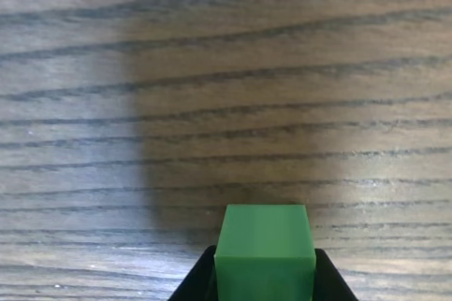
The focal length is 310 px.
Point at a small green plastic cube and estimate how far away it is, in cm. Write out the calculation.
Pixel: (266, 249)
Opposite edges: (215, 265), (314, 265)
Size in pixels = 314 − 215 = 99 px
Real size ≈ 2.6 cm
Distance from the camera = focal length × real size ÷ size in pixels = 310 × 2.6 ÷ 99 = 8.1 cm
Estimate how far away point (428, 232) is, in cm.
10.9
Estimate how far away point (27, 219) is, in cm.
10.8
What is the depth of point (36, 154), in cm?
9.8
